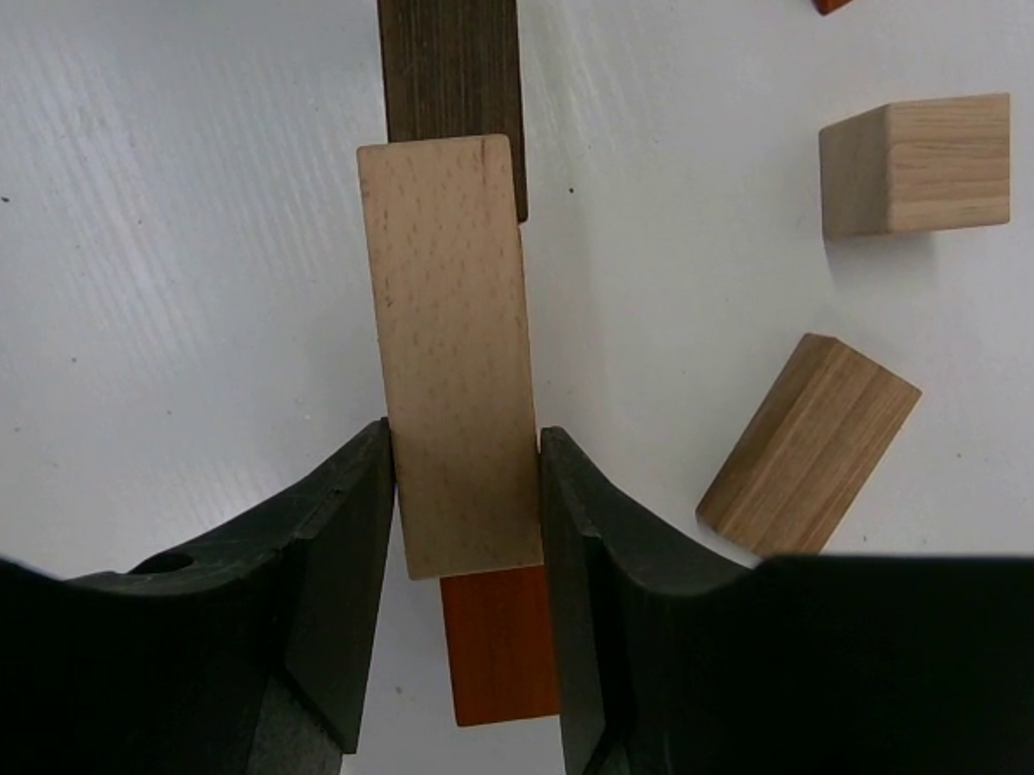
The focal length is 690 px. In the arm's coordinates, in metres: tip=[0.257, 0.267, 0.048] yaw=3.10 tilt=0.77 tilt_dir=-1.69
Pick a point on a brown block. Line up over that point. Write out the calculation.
Brown block: pixel (815, 440)
Spot straight below the gripper: (466, 440)
Error right in the image ≈ 0.091 m
Error up in the image ≈ -0.006 m
Image right, in the arm's axes = (cos(yaw), sin(yaw)) = (cos(3.10), sin(3.10)) = (-0.999, 0.042)
Image up, in the arm's axes = (-sin(yaw), cos(yaw)) = (-0.042, -0.999)
Move = error right × image right + error up × image up = 0.091 × (-0.999, 0.042) + (-0.006) × (-0.042, -0.999) = (-0.091, 0.010) m
New position = tip + move = (0.257, 0.267) + (-0.091, 0.010) = (0.166, 0.277) m
Length of the move = √((-0.091)² + 0.010²) = 0.092 m
Lined up before the move (within 0.02 m)? 0.092 ≥ 0.02, so no
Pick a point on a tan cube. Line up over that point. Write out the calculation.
Tan cube: pixel (908, 167)
Spot straight below the gripper: (466, 440)
Error right in the image ≈ 0.101 m
Error up in the image ≈ 0.060 m
Image right, in the arm's axes = (cos(yaw), sin(yaw)) = (cos(3.10), sin(3.10)) = (-0.999, 0.042)
Image up, in the arm's axes = (-sin(yaw), cos(yaw)) = (-0.042, -0.999)
Move = error right × image right + error up × image up = 0.101 × (-0.999, 0.042) + 0.060 × (-0.042, -0.999) = (-0.103, -0.056) m
New position = tip + move = (0.257, 0.267) + (-0.103, -0.056) = (0.154, 0.211) m
Length of the move = √((-0.103)² + (-0.056)²) = 0.117 m
Lined up before the move (within 0.02 m)? 0.117 ≥ 0.02, so no
